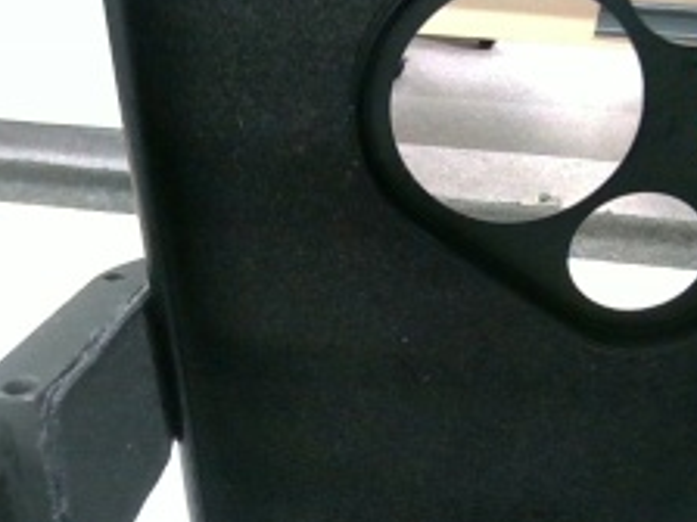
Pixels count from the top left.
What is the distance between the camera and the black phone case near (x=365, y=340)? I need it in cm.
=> Approx. 7.7 centimeters
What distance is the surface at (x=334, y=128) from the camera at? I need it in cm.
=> Approx. 6.6 centimeters
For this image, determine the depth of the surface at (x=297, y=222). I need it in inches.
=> Approx. 2.8 inches
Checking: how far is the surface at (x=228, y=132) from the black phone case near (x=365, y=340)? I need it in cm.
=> Approx. 2.7 centimeters
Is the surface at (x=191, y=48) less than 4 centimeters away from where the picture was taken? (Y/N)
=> N
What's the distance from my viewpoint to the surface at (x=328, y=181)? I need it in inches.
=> Approx. 2.7 inches
